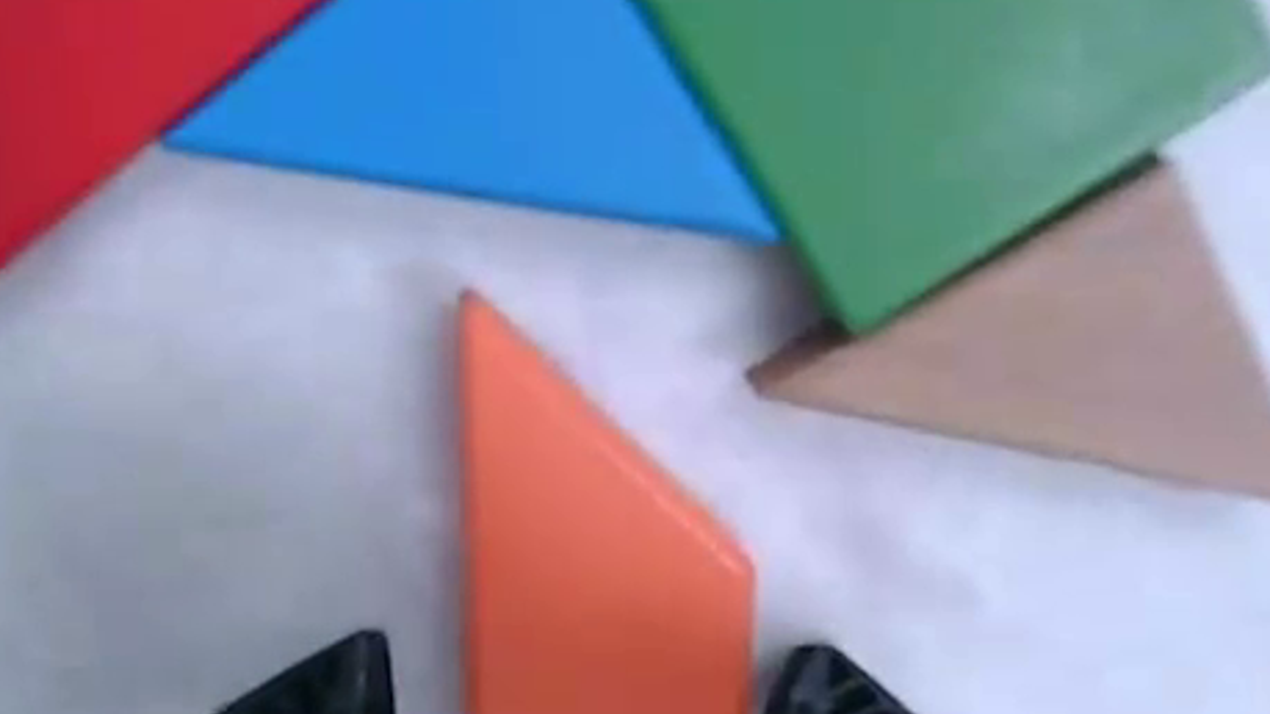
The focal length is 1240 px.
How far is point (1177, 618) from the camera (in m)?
0.109
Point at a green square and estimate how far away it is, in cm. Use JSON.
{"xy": [933, 37], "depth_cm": 8.1}
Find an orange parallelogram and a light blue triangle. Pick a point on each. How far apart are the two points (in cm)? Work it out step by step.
Orange parallelogram: pixel (601, 640), depth ~ 10.4 cm
Light blue triangle: pixel (493, 87), depth ~ 8.3 cm
Difference across the image ~ 4.1 cm
Depth difference = 10.4 - 8.3 = 2.1 cm
Distance = sqrt(difference across the image**2 + depth difference**2) = sqrt(4.1**2 + 2.1**2) = 4.6 cm
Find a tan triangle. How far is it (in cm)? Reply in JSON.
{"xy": [1069, 363], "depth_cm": 9.1}
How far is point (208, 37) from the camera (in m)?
0.083
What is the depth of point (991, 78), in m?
0.082
